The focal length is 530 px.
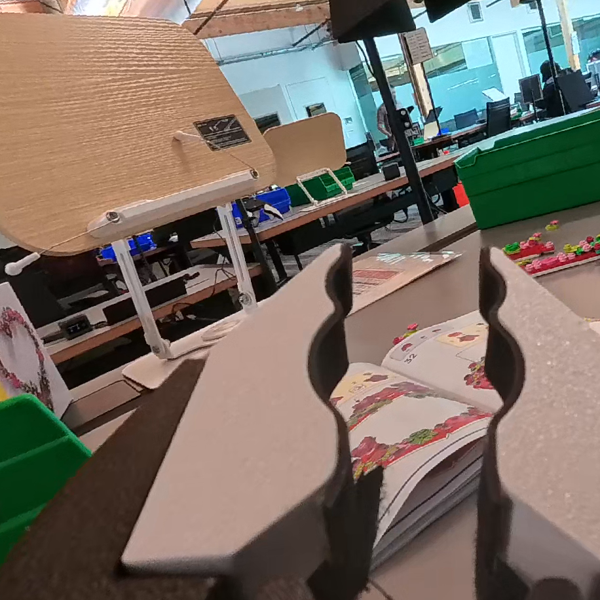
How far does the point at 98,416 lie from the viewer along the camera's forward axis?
0.555 m

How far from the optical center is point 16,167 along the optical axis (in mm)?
529

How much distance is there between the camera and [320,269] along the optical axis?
0.121m

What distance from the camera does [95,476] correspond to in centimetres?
8.0

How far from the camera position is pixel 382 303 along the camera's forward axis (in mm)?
556

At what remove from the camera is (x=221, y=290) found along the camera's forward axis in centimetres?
186.5

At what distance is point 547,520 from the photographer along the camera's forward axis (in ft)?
0.201

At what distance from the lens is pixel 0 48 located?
1.852ft
